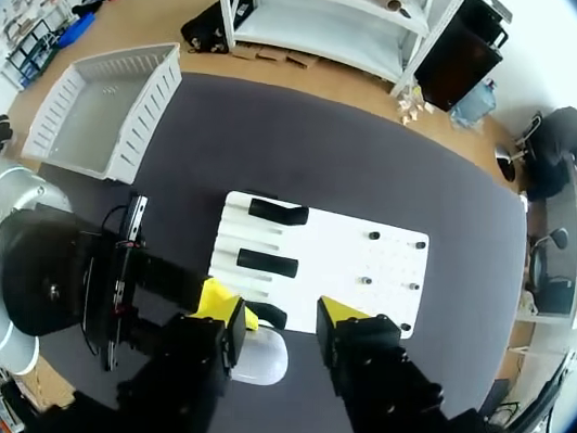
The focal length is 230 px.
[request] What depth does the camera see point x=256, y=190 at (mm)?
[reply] I'd estimate 297 millimeters.
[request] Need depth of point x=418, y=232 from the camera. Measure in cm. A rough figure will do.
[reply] Depth: 30 centimeters.
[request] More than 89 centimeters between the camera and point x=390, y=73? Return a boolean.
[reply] true
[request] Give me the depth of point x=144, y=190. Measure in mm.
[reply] I'd say 285 millimeters.
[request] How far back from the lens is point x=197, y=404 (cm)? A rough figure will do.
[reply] 5 centimeters from the camera.
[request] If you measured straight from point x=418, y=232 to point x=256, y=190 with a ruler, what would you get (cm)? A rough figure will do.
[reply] ~24 centimeters
